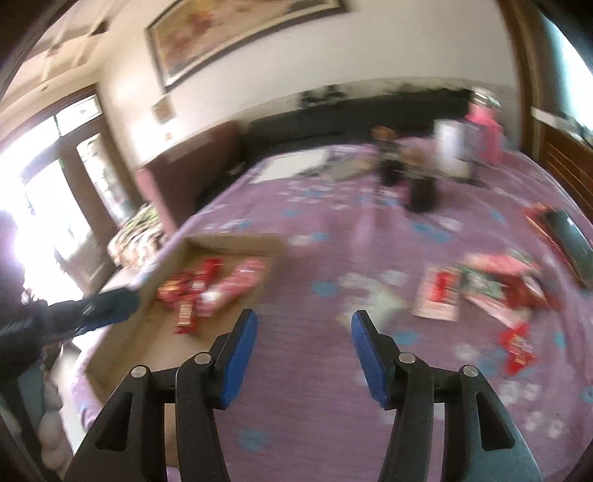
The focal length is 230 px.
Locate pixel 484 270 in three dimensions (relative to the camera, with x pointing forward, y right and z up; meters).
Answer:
(0.179, 0.187, -0.015)

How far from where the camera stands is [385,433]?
123 millimetres

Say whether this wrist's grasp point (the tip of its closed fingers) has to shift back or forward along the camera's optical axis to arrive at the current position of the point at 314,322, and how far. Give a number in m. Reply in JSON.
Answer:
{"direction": "forward", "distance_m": 0.092}

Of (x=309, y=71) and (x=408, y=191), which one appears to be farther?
(x=309, y=71)

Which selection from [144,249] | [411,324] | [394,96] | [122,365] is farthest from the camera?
[144,249]

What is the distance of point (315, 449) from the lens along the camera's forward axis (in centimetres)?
12.7

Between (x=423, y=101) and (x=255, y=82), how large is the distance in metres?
1.262

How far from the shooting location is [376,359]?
7.7cm

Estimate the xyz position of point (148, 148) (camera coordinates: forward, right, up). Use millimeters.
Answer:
(2161, -1933, 1339)

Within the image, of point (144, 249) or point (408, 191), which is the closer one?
point (408, 191)

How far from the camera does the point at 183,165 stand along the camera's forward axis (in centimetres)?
123.9

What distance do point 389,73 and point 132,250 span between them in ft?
8.336

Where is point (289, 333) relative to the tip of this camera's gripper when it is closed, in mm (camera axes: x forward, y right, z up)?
(89, -14, -41)

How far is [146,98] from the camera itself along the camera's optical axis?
1657 millimetres

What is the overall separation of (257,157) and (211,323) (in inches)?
62.17

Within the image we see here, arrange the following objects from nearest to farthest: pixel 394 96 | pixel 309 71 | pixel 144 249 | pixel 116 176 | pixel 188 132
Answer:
pixel 394 96
pixel 309 71
pixel 144 249
pixel 188 132
pixel 116 176

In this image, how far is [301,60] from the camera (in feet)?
3.939

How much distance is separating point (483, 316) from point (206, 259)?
15.21 inches

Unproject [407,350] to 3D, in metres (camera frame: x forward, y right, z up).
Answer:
(0.171, 0.091, -0.082)

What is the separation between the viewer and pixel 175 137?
197.0cm

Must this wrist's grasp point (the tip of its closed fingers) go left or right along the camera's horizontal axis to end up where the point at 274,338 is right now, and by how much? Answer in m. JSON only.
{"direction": "left", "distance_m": 0.029}

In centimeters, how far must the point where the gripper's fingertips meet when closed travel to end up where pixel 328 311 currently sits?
10.3

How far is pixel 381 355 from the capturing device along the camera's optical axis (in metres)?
0.078

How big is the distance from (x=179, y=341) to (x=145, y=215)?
7.856 feet

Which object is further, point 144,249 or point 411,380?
point 144,249

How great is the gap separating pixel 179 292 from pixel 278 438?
231 millimetres

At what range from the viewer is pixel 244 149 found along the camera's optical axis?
5.326 ft
